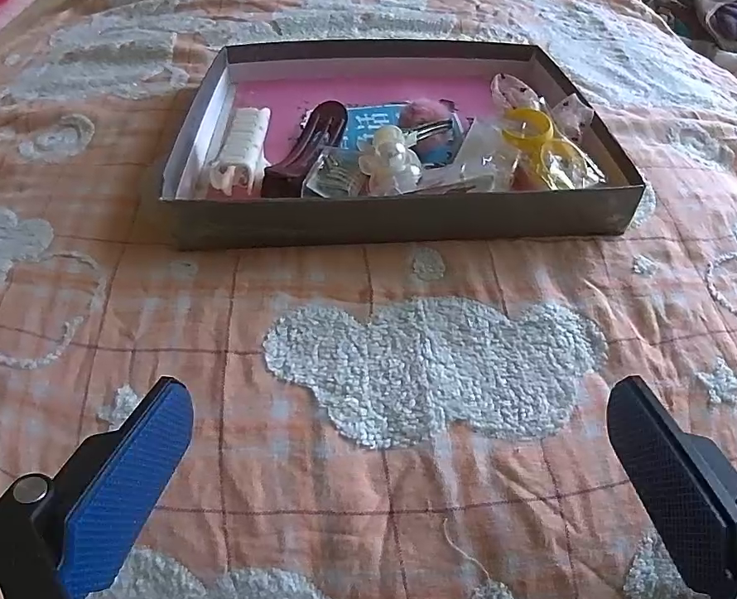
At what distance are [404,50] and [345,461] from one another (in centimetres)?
36.3

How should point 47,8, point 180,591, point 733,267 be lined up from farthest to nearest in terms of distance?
point 47,8, point 733,267, point 180,591

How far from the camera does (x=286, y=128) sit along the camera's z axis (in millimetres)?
381

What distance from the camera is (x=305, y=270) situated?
29.0cm

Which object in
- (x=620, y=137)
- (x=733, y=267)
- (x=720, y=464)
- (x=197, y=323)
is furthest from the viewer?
(x=620, y=137)

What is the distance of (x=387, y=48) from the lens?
1.394 feet

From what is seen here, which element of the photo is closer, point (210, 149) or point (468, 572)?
point (468, 572)

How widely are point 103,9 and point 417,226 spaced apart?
635 mm

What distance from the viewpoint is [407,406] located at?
245 millimetres

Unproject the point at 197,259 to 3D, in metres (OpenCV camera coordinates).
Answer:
(-0.102, -0.022, 0.291)

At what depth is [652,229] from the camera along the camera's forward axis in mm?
319

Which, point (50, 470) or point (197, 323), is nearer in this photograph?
point (50, 470)

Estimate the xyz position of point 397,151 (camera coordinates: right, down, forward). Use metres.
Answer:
(0.017, -0.091, 0.303)

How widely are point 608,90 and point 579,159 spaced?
0.720 feet

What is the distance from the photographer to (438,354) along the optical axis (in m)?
0.264

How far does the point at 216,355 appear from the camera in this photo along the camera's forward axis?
0.254m

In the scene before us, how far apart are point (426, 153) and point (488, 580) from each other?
0.272m

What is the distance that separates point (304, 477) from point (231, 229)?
14.4 cm

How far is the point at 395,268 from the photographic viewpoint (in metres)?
0.295

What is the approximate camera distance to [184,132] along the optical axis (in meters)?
0.321

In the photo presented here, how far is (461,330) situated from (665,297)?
139 mm

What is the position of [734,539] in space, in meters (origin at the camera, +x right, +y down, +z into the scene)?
(0.056, 0.040, 0.058)

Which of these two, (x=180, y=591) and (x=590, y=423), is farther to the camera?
(x=590, y=423)
